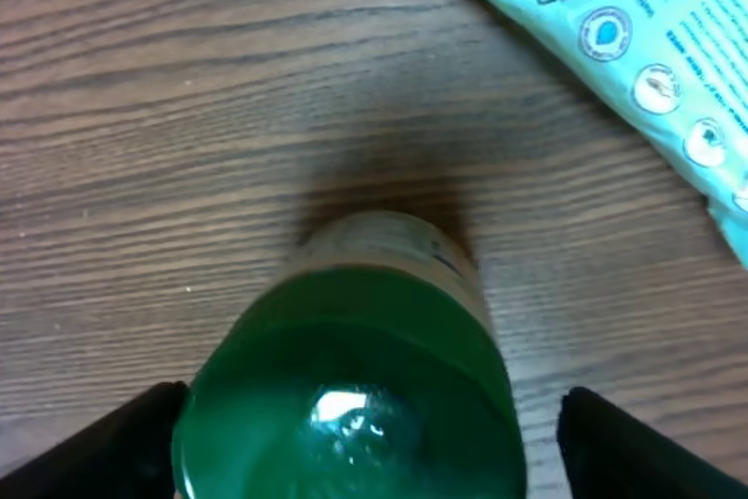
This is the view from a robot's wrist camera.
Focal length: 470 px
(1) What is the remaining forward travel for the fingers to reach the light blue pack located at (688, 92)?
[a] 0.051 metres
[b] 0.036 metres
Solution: [a] 0.051 metres
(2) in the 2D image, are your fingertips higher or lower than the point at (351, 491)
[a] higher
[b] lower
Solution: [a] higher
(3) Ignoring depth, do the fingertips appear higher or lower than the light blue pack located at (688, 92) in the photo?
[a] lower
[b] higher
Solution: [a] lower
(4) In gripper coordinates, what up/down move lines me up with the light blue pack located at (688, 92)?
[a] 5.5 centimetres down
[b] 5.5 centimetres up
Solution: [b] 5.5 centimetres up
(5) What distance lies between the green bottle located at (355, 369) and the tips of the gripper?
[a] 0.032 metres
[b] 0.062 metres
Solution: [a] 0.032 metres
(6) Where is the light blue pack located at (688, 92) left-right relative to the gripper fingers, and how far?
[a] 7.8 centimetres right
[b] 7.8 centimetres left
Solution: [a] 7.8 centimetres right
